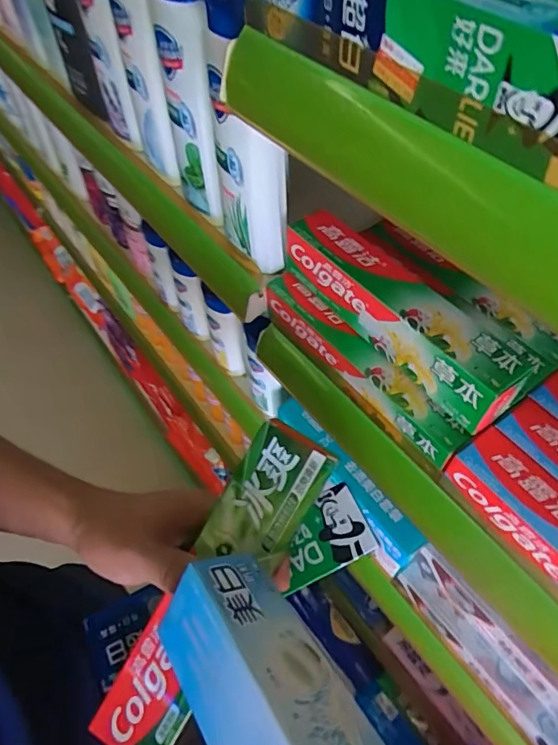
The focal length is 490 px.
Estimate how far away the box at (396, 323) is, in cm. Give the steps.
Edge pixels: (293, 225), (512, 406)
Physical size ≈ 20.9 cm
Apparent size = √((512 − 293)² + (406 − 225)²) = 284 px
Distance = focal length × physical size / apparent size = 490 × 20.9 / 284 = 36.1 cm
